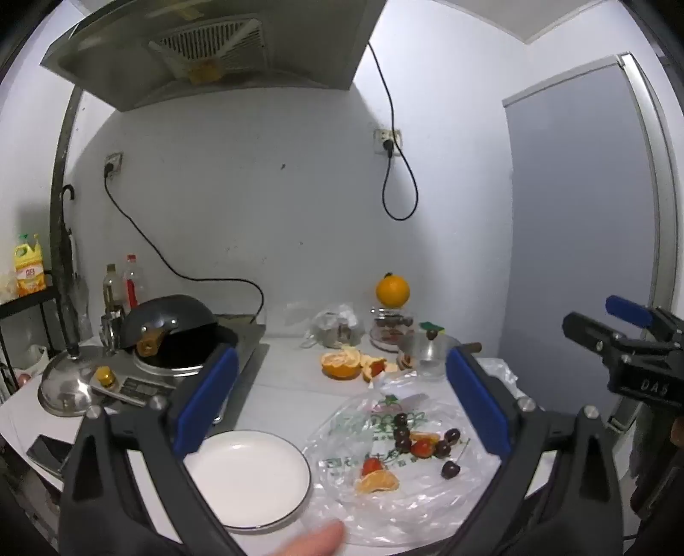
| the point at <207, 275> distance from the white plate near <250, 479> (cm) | 63.8 |
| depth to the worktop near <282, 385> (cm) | 54.4 |
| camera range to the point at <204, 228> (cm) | 73.4 |
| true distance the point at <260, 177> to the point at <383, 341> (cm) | 61.3 |
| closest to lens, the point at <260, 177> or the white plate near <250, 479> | white plate near <250, 479> |
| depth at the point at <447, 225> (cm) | 84.9 |
